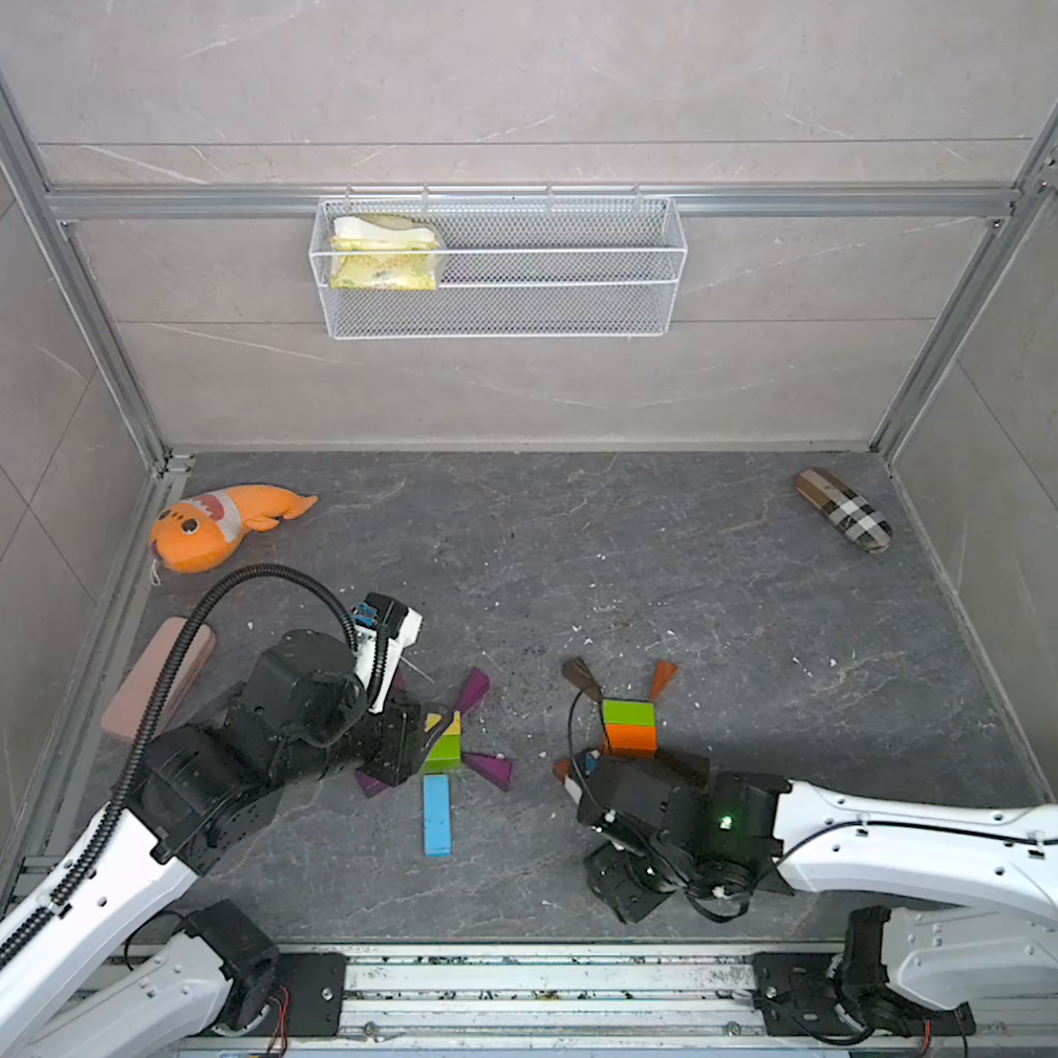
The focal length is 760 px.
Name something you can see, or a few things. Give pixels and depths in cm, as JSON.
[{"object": "orange brown wedge block", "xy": [666, 671], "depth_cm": 95.2}, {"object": "plaid brown case", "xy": [849, 513], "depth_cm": 110.6}]
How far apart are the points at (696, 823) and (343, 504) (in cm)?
72.1
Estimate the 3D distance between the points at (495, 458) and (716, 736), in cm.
53.5
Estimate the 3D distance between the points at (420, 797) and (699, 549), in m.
0.528
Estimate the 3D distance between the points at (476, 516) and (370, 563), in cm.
17.5
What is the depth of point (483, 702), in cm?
95.4
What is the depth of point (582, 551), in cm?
110.9
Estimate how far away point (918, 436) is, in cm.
121.7
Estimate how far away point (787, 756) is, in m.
0.916
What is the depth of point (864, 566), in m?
1.091
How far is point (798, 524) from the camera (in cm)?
114.3
